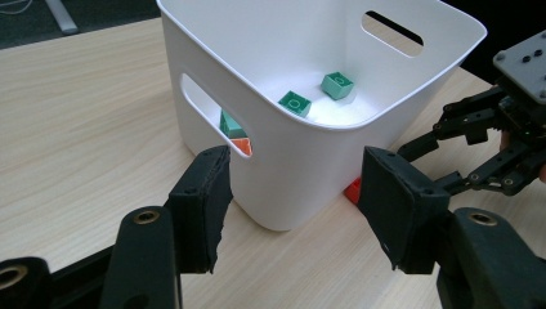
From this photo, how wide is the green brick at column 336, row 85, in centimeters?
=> about 3.8 cm
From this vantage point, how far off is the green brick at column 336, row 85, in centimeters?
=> about 36.7 cm
